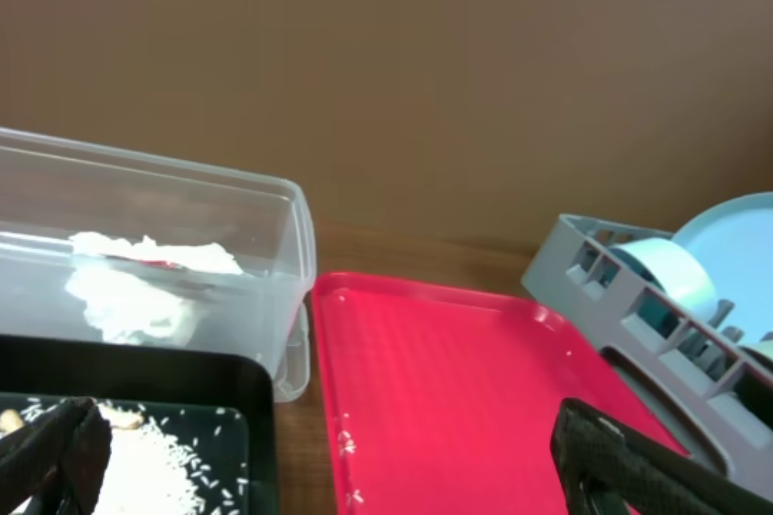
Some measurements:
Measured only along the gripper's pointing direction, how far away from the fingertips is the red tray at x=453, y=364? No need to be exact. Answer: 268 mm.
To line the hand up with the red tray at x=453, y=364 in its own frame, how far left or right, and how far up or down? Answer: Right: 110 mm and down: 200 mm.
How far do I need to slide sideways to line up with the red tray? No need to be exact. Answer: Right: 110 mm.
